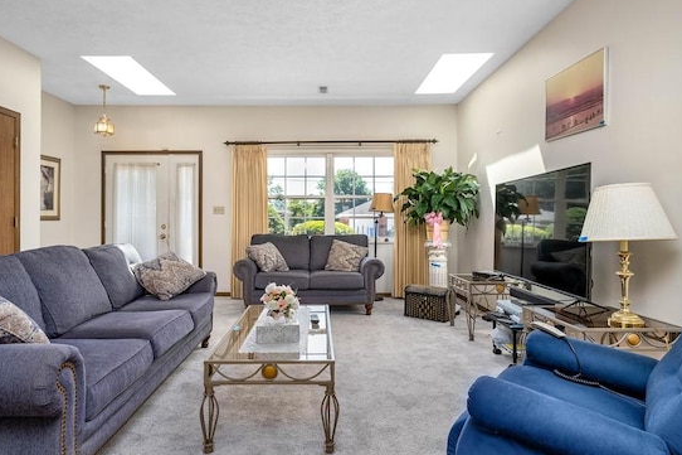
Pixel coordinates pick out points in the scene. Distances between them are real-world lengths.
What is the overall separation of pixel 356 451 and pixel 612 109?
2.77m

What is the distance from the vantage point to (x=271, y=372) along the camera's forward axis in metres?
2.11

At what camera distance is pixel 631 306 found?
9.19 feet

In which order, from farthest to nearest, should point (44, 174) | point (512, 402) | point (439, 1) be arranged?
point (44, 174), point (439, 1), point (512, 402)

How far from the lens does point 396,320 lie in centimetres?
478

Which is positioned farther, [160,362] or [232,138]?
[232,138]

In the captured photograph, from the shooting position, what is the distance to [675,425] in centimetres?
114

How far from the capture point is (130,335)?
240 cm

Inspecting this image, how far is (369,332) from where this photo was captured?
4.28 metres

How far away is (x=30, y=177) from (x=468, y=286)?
4659mm

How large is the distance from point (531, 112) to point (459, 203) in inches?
62.5

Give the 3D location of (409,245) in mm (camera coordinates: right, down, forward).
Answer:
(1000, 256, 6114)

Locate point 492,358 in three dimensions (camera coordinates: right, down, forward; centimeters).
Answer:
(126, 109, 352)

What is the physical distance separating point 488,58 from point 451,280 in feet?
8.06

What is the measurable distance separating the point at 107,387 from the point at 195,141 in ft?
15.7

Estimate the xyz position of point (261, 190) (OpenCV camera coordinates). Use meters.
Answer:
(-1.20, -0.55, 6.02)

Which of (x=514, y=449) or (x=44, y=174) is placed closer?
(x=514, y=449)

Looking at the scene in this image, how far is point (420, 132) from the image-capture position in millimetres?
6208

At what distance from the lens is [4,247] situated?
3732mm

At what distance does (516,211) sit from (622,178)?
95 centimetres

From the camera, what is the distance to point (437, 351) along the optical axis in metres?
3.69

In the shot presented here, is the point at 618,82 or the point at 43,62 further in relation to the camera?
the point at 43,62

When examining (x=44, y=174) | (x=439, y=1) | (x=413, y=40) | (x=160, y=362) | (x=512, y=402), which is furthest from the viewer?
(x=44, y=174)
